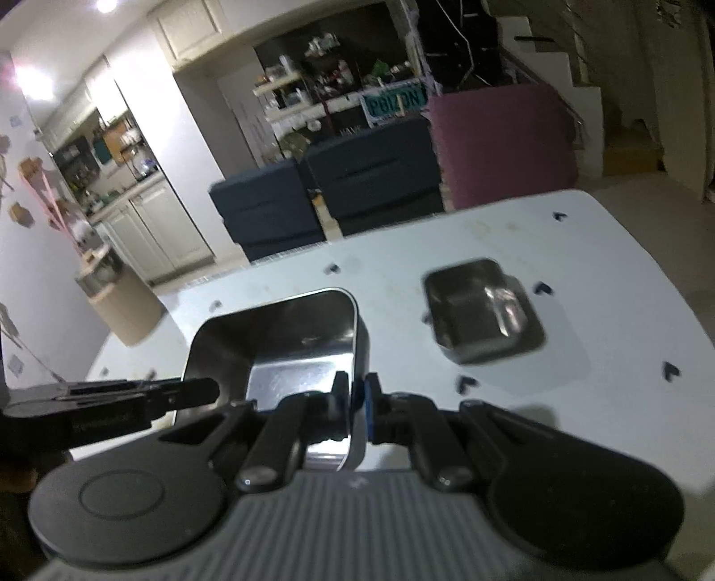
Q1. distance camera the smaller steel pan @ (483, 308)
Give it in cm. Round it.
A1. The camera sees the smaller steel pan @ (483, 308) at a depth of 41 cm.

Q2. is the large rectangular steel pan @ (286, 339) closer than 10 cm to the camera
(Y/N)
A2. N

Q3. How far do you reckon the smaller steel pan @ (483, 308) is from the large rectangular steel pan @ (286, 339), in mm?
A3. The large rectangular steel pan @ (286, 339) lies at a distance from the smaller steel pan @ (483, 308) of about 299 mm.

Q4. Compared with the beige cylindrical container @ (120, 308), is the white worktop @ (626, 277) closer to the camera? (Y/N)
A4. Y

